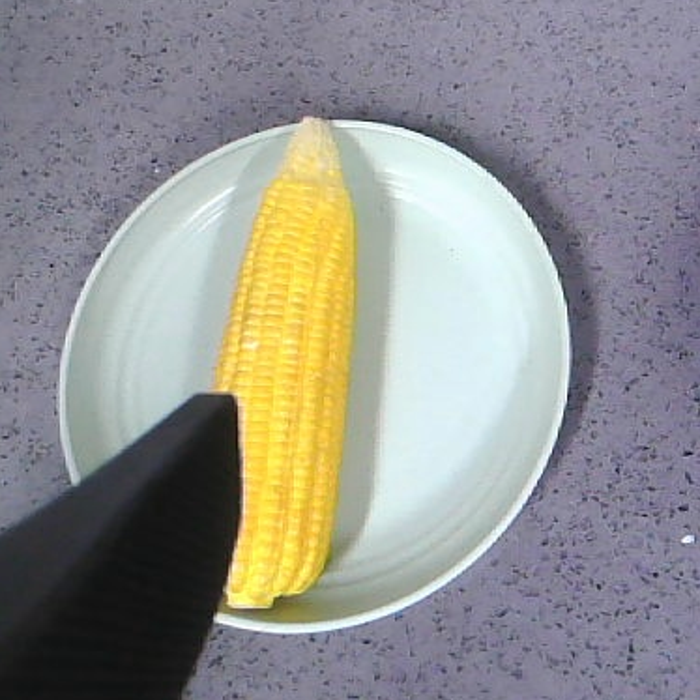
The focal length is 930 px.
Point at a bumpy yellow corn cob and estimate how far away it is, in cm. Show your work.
Pixel: (287, 347)
Edge pixels: (263, 607), (303, 120)
Size in pixels = sqrt((303 - 263)^2 + (607 - 120)^2) = 489 px
Real size: about 18.2 cm
Distance from the camera = focal length * real size / size in pixels = 930 * 18.2 / 489 = 34.6 cm
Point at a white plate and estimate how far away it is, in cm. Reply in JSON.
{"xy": [461, 364], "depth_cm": 36.4}
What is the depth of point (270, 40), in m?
0.442
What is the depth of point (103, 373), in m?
0.366
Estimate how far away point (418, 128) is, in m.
0.413
